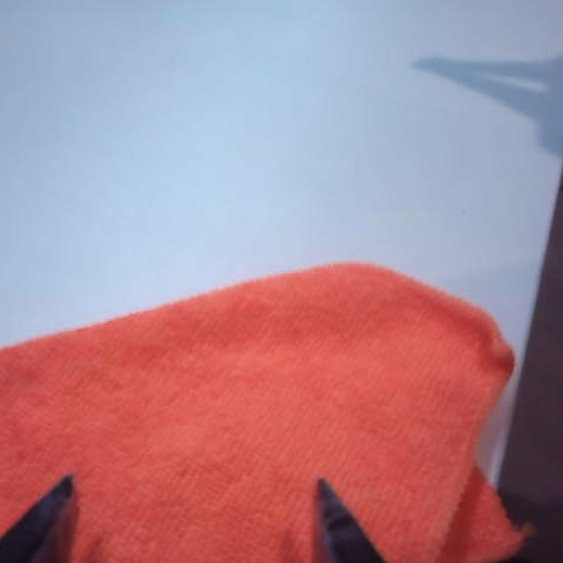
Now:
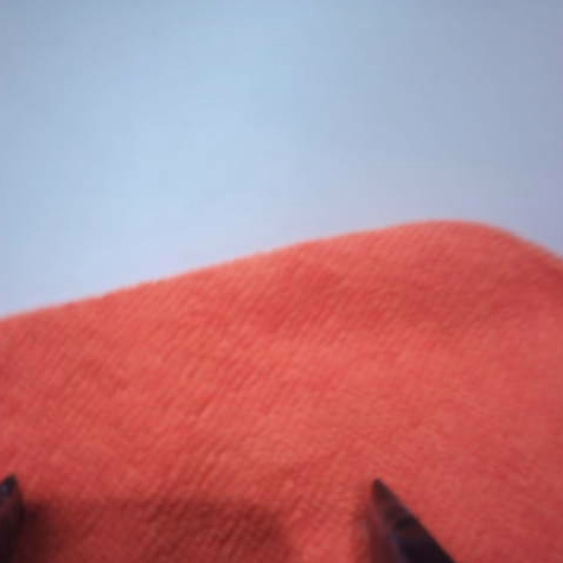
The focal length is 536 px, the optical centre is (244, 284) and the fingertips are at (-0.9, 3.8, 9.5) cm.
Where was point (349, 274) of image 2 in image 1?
[277, 305]
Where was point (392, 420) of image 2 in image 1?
[305, 398]
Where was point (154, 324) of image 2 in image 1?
[141, 346]
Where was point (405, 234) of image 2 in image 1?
[316, 274]
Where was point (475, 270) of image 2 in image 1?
[365, 298]
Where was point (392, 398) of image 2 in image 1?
[306, 385]
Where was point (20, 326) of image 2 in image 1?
[47, 345]
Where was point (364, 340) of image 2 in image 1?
[288, 350]
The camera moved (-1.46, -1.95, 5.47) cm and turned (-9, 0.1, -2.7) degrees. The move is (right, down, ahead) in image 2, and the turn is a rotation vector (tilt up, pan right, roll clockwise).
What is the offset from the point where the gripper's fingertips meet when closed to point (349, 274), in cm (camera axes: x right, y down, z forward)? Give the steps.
Same point in image 1: (277, 305)
Lens distortion: small
Without the rotation = (277, 305) rotated by (9, -0.1, 2.7) degrees = (277, 222)
Parallax in x = 277 − 349 = -72 px
Pixels from centre = 277 − 244 = 33 px
Depth = (focal length × move right − pixels from centre × move ahead) / parallax = (536 × (-1.46) − 33 × 5.47) / (-72) = (-782.56 − 180.51) / (-72) = -963.07 / (-72) = 13.4 cm
Right of the camera = (x − centre x) × depth / focal length = (349 − 244) × 13.4 / 536 = 2.6 cm
Down from the camera = (y − centre y) × depth / focal length = (274 − 284) × 13.4 / 536 = -0.2 cm
From the fingertips = (right, down, depth) − fingertips = (2.6, -0.2, 13.4) − (-0.9, 3.8, 9.5) = (3.5, -4.0, 3.9) cm
If I closed now, would that point be between the fingertips? no
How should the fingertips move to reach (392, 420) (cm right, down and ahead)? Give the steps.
Same point in image 1: (305, 398)
Lens distortion: small
Without the rotation = (305, 398) rotated by (9, -0.1, 2.7) degrees = (299, 315)
Parallax in y = 315 − 420 = -105 px
Pixels from centre = 315 − 284 = 31 px
Depth = (focal length × move down − pixels from centre × move ahead) / parallax = (536 × (-1.95) − 31 × 5.47) / (-105) = (-1045.2 − 169.57) / (-105) = -1214.77 / (-105) = 11.6 cm
Right of the camera = (x − centre x) × depth / focal length = (392 − 244) × 11.6 / 536 = 3.2 cm
Down from the camera = (y − centre y) × depth / focal length = (420 − 284) × 11.6 / 536 = 2.9 cm
From the fingertips = (right, down, depth) − fingertips = (3.2, 2.9, 11.6) − (-0.9, 3.8, 9.5) = (4.1, -0.9, 2.1) cm
If I closed now, would that point be between the fingertips? no
